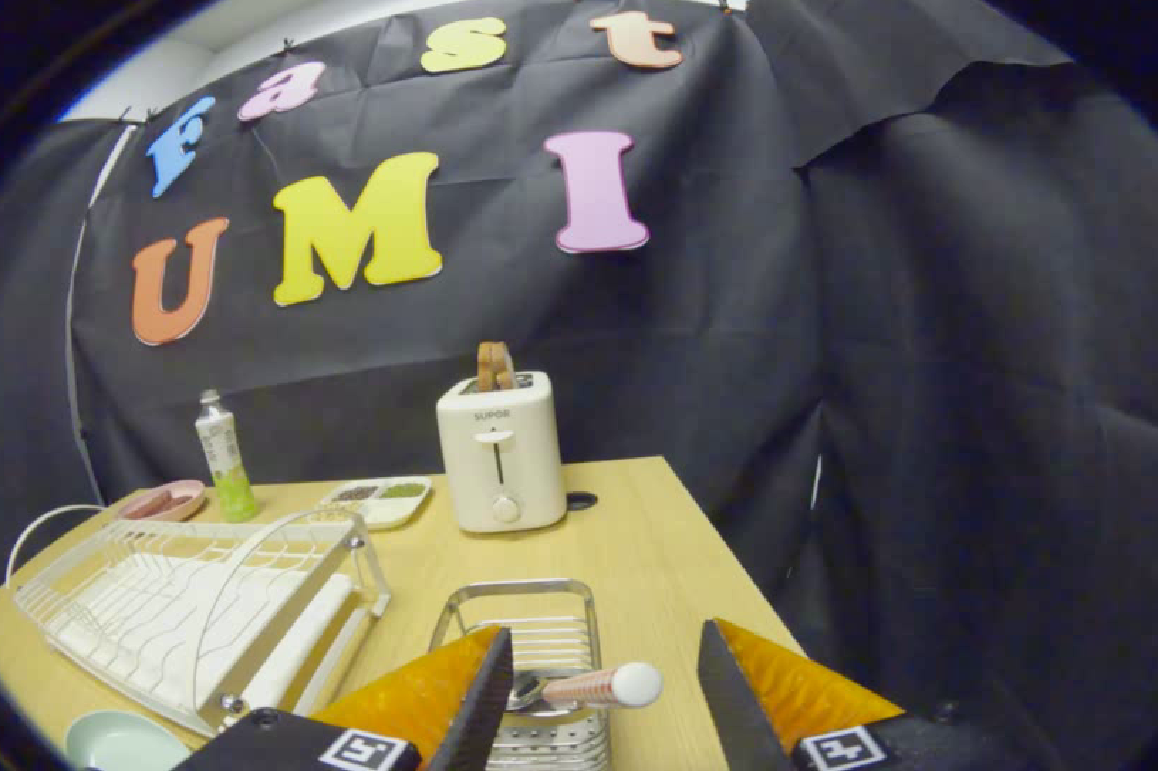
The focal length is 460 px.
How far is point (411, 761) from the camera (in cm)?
6.3
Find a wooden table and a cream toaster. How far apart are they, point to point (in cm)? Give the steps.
Wooden table: pixel (652, 555), depth ≈ 41.8 cm
Cream toaster: pixel (500, 453), depth ≈ 44.7 cm
Gap across the image ≈ 18.4 cm
Depth gap = 44.7 - 41.8 = 2.9 cm
Total distance = sqrt(gap across the image^2 + depth gap^2) = sqrt(18.4^2 + 2.9^2) = 18.6 cm
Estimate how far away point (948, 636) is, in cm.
46.4
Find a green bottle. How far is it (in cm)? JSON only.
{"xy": [225, 459], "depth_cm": 47.7}
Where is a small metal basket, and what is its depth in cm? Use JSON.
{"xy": [550, 753], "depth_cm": 14.1}
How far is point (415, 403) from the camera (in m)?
0.761
